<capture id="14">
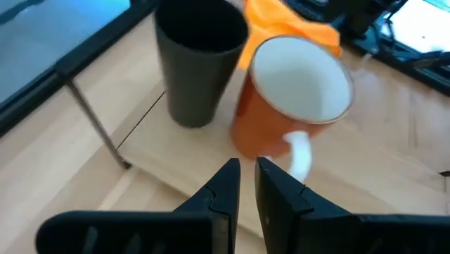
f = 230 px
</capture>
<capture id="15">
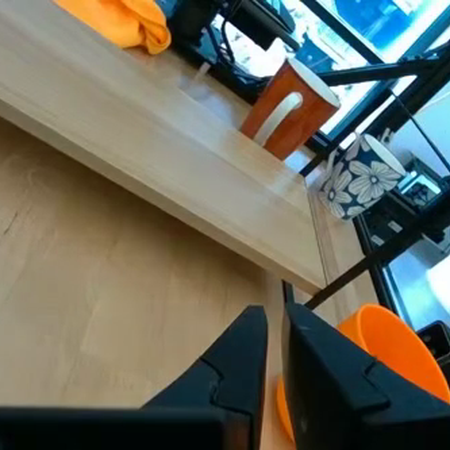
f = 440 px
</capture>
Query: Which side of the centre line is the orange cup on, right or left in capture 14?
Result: right
